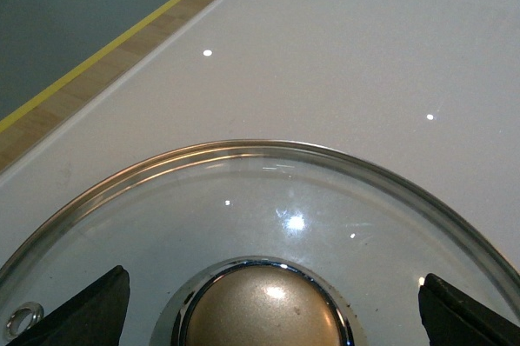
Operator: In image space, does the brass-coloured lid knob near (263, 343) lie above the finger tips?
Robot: No.
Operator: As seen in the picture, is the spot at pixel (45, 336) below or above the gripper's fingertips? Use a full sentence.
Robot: In the picture, the spot at pixel (45, 336) is below the gripper's fingertips.
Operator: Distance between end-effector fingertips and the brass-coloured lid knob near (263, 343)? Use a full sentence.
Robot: The straight-line distance between the gripper tips and the brass-coloured lid knob near (263, 343) is 2.6 centimetres.
